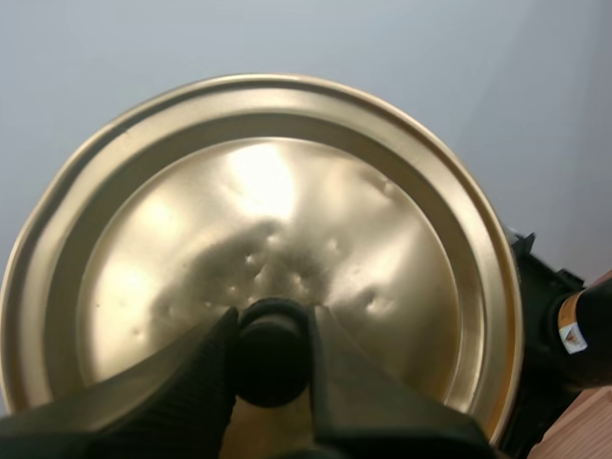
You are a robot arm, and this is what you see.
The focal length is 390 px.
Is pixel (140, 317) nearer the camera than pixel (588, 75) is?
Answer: Yes.
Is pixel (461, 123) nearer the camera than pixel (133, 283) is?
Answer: No.
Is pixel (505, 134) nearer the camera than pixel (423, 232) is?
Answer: No.
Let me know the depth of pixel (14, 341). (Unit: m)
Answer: 0.130
